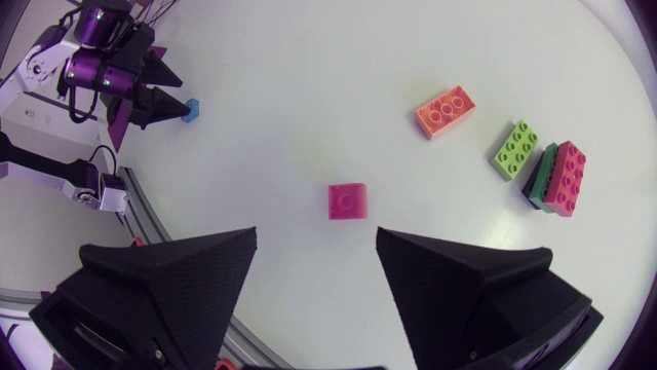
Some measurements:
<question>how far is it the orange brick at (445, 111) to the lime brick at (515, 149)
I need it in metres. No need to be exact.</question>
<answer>Close to 0.09 m.</answer>
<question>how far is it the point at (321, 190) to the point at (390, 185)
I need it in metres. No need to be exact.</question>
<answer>Close to 0.08 m.</answer>
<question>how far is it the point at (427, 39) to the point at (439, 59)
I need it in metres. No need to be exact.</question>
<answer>Close to 0.04 m.</answer>
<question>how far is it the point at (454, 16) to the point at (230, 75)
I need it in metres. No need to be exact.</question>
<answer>Close to 0.37 m.</answer>
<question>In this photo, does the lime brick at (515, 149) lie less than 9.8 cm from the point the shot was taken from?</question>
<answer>no</answer>
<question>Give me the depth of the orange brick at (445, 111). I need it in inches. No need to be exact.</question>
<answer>Looks like 8 in.</answer>
